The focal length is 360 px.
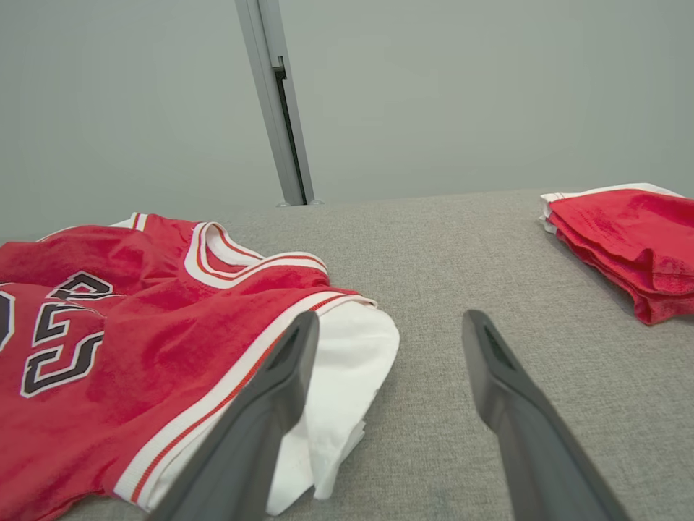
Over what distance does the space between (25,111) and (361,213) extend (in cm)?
76.2

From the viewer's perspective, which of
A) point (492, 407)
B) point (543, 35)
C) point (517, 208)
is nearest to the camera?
point (492, 407)

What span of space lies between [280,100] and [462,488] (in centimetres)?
73.7

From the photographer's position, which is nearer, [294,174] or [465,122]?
[465,122]

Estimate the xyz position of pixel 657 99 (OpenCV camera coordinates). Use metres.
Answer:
(0.612, -0.321, 0.662)

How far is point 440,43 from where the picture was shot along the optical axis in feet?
2.128

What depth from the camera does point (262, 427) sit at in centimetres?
6.9

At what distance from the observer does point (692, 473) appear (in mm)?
135

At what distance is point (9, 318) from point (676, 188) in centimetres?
110.1

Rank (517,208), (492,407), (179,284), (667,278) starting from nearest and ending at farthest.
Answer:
1. (492,407)
2. (667,278)
3. (179,284)
4. (517,208)

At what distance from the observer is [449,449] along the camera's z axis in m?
0.159

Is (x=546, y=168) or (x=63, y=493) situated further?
(x=546, y=168)

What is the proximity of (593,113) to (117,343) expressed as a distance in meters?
0.851

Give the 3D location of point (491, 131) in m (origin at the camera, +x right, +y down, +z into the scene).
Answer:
(0.291, -0.261, 0.718)

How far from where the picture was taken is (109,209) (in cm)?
85.7

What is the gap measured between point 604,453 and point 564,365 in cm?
5.2

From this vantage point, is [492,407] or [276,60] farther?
[276,60]

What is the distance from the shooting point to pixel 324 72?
27.09 inches

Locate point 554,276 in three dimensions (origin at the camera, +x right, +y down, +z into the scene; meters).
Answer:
(0.158, 0.012, 0.259)

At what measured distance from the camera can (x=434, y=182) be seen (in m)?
0.781

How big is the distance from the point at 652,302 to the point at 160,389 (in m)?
0.293

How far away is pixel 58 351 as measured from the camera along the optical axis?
21.6 cm

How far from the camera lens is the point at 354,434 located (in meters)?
0.152
